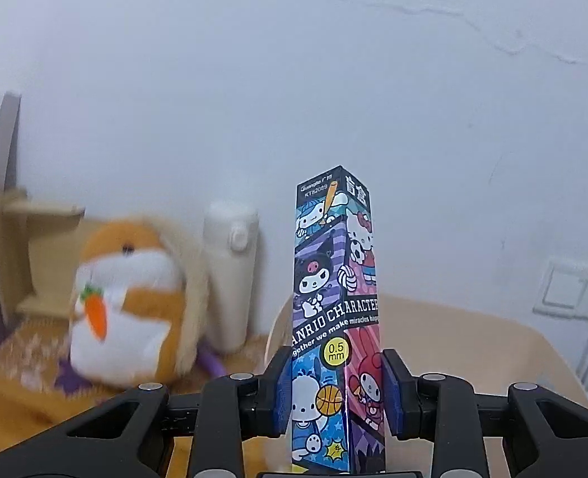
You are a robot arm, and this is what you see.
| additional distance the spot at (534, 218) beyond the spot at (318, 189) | 34.6 centimeters |
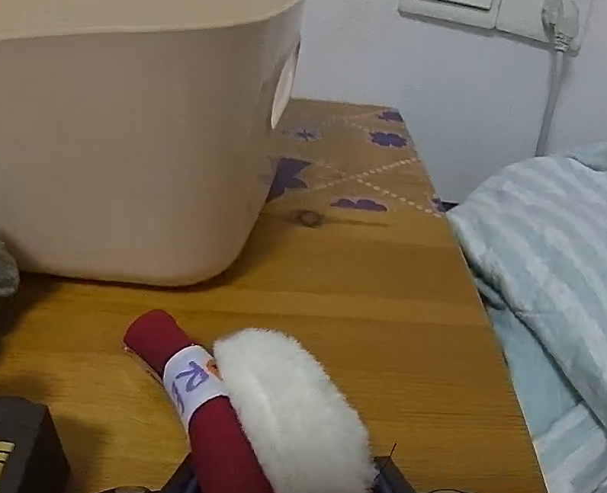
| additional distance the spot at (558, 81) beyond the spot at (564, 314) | 21.0 centimeters |
